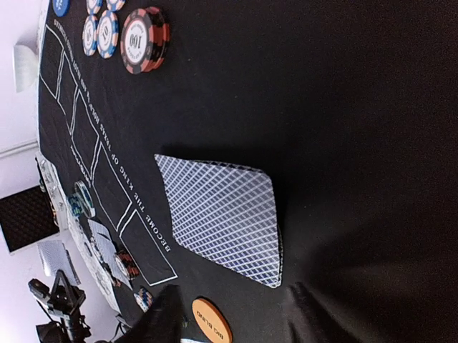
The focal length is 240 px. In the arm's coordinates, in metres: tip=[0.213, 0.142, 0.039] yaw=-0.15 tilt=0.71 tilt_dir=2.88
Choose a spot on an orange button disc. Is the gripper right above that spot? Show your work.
Orange button disc: at (211, 320)
Where the gripper would land: (265, 265)
Offset right in the picture ≈ -0.044 m
Offset up in the picture ≈ -0.090 m
Picture right, in the arm's axes = (cos(yaw), sin(yaw)) = (cos(-0.15), sin(-0.15)) = (0.989, -0.149)
Picture up, in the arm's axes = (-sin(yaw), cos(yaw)) = (0.149, 0.989)
Move = offset right · picture right + offset up · picture up = -0.044 · (0.989, -0.149) + (-0.090) · (0.149, 0.989) = (-0.057, -0.082) m
New position = tip + move = (0.213, 0.142) + (-0.057, -0.082) = (0.156, 0.060) m
Length of the move = √((-0.057)² + (-0.082)²) = 0.100 m
Lined up (within 0.02 m)? 0.100 ≥ 0.02, so no
